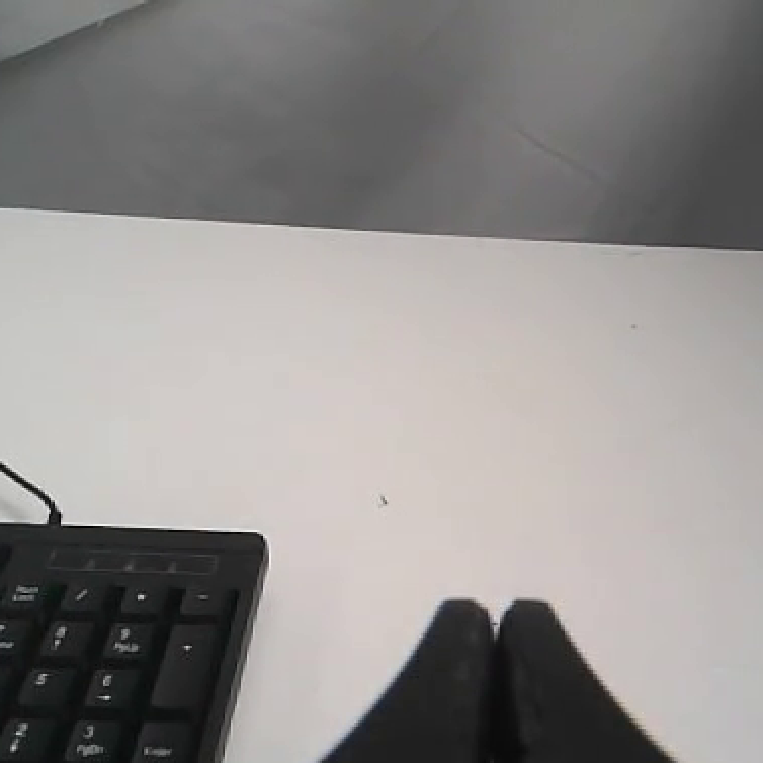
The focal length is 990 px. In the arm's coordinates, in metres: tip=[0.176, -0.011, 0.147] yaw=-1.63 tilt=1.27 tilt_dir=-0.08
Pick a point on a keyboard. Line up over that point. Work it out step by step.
Keyboard: pixel (35, 676)
Spot straight below the gripper: below the picture
Offset right in the picture ≈ -0.126 m
Offset up in the picture ≈ 0.126 m
Picture right, in the arm's axes = (cos(yaw), sin(yaw)) = (cos(-1.63), sin(-1.63)) = (-0.059, -0.998)
Picture up, in the arm's axes = (-sin(yaw), cos(yaw)) = (0.998, -0.059)
Move = offset right × picture right + offset up × picture up = -0.126 × (-0.059, -0.998) + 0.126 × (0.998, -0.059) = (0.133, 0.118) m
Target = tip + move = (0.176, -0.011) + (0.133, 0.118) = (0.309, 0.107) m
Distance to move = √(0.133² + 0.118²) = 0.178 m
Lined up before moving (within 0.02 m)? 0.178 ≥ 0.02, so no
